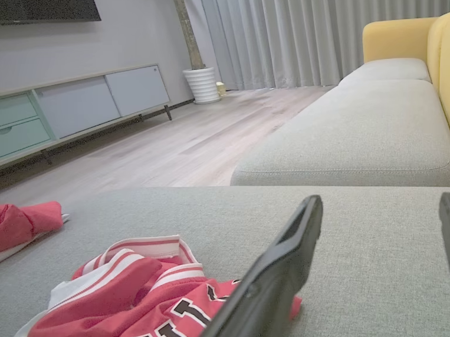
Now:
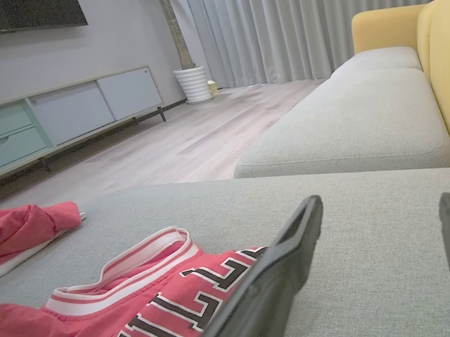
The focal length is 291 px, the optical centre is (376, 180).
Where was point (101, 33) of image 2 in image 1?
[114, 29]
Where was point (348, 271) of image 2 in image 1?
[341, 305]
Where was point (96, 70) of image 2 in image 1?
[105, 66]
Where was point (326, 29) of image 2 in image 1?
[337, 37]
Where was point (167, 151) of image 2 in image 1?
[170, 150]
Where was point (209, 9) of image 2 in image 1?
[223, 12]
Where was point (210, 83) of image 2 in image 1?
[218, 85]
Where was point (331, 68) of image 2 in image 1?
[340, 76]
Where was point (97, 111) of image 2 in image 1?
[102, 106]
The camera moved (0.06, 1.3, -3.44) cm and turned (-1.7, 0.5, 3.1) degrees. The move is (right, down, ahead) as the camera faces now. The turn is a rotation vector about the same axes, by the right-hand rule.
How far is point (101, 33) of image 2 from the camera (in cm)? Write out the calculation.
Same point in image 1: (114, 29)
Lens distortion: too large to triangulate
Depth: about 239.8 cm
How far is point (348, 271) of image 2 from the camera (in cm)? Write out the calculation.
Same point in image 1: (341, 305)
Lens distortion: small
Corrected for the turn = (341, 305) rotated by (1.7, -0.5, -3.1) degrees = (345, 297)
Shift in y = 297 - 271 = 26 px
Pixels from centre = 297 - 180 = 117 px
Depth = (focal length * move down - pixels from centre * move ahead) / shift = (291 * 1.3 - 117 * (-3.44)) / 26 = (378.3 - (-402.48)) / 26 = 780.78 / 26 = 30.0 cm
